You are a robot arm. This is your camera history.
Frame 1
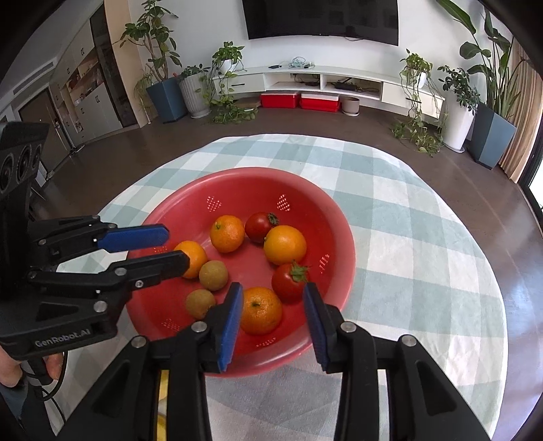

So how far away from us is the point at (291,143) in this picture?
Around 34 cm.

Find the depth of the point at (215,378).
Around 14 cm.

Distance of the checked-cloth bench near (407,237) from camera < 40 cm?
Yep.

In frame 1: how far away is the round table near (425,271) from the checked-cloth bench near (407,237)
Around 5 cm.

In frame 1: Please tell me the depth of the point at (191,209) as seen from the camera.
Around 21 cm.

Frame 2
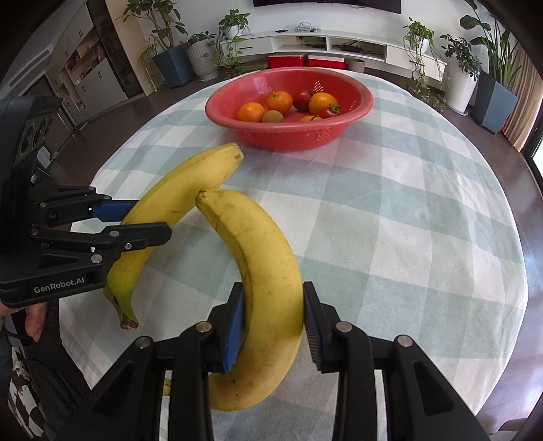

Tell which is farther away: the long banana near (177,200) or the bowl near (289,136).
The bowl.

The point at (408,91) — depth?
Around 113 cm.

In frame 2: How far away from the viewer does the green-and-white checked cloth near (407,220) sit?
Around 15 cm.

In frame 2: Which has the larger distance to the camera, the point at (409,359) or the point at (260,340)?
The point at (260,340).

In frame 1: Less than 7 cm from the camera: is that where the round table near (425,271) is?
Nope.

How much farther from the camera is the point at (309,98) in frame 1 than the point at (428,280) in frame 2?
141 cm.

